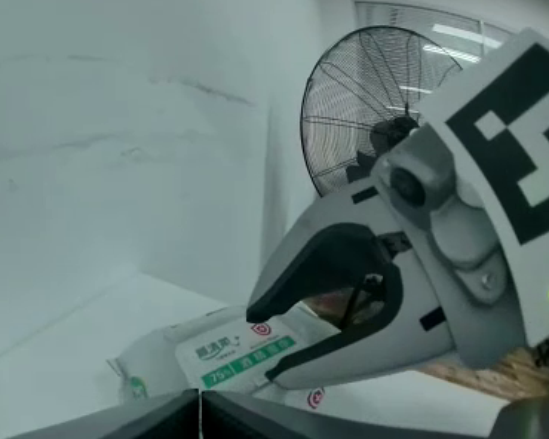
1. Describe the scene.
A grey and black robotic gripper with a black-and-white square marker reaches toward a soft packet with a green and white label. The packet lies on a white surface beside a scuffed white wall. A large round fan stands in the background.
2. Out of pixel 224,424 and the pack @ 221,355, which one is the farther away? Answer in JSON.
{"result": "pack @ 221,355"}
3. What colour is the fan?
Black.
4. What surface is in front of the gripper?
It is a plain white surface with white walls around it.
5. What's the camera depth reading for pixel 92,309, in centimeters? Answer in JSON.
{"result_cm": 21.4}
